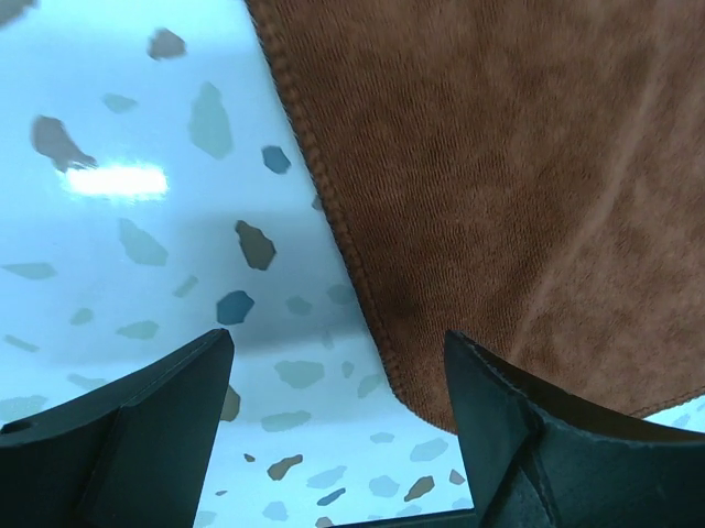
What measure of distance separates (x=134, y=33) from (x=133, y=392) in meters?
0.094

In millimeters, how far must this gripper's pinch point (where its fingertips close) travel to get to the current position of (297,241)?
36

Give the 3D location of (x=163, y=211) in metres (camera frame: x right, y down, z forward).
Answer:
(-0.063, -0.018, 0.137)

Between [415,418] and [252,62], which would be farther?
[415,418]

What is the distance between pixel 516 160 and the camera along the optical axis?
14.6 centimetres

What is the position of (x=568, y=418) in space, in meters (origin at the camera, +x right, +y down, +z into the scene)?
(0.036, 0.026, 0.074)

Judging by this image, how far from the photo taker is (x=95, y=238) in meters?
0.137

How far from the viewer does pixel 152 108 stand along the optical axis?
0.124 metres

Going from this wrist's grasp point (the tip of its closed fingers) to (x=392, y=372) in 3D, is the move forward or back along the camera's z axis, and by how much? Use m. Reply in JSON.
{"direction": "forward", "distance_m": 0.031}

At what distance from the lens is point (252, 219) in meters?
0.144

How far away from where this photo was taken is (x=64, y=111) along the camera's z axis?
120 mm

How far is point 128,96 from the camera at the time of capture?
0.399 feet

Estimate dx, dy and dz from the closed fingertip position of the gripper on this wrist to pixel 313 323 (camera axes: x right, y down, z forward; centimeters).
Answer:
(-1.0, -0.3, 1.8)

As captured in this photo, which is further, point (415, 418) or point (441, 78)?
point (415, 418)

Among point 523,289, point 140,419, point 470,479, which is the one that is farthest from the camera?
point 523,289

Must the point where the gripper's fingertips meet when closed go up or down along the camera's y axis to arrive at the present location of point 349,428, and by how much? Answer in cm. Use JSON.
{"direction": "down", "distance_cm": 4.8}

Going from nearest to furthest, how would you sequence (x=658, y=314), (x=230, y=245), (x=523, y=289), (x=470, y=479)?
(x=470, y=479) < (x=230, y=245) < (x=523, y=289) < (x=658, y=314)

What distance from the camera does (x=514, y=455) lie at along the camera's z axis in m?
0.083

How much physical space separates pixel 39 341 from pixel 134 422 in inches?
3.81

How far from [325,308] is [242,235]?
0.137 feet

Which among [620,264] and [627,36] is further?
[620,264]

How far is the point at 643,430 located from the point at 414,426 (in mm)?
145

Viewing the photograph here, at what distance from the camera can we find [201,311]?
156mm

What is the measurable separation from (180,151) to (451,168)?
0.284 ft

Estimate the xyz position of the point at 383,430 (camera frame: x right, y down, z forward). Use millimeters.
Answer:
(11, 76, 198)

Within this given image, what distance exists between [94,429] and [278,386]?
109 millimetres

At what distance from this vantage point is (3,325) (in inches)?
5.70
